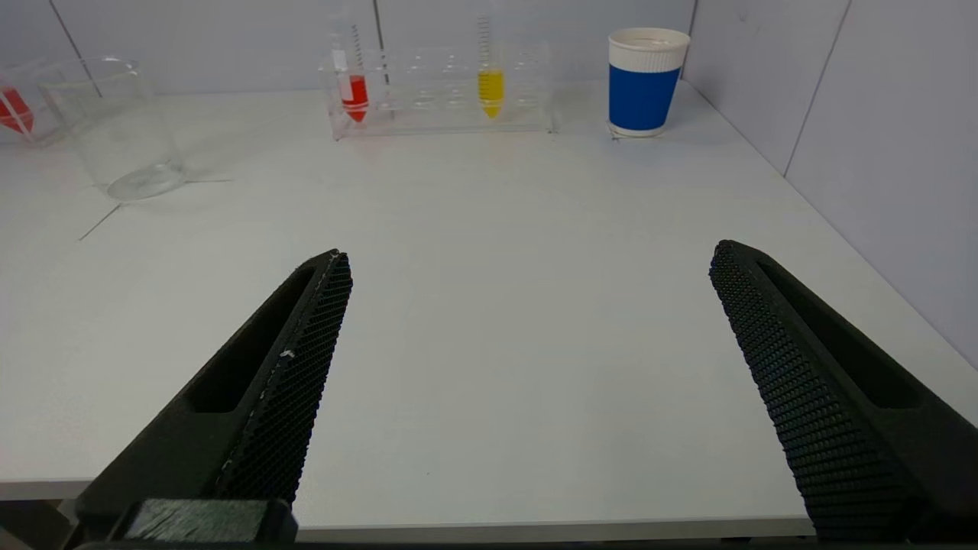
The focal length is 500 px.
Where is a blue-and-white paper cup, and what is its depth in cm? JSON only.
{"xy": [646, 50], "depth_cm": 45.4}
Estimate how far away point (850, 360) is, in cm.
8.5
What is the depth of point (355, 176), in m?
0.469
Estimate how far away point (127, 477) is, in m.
0.065
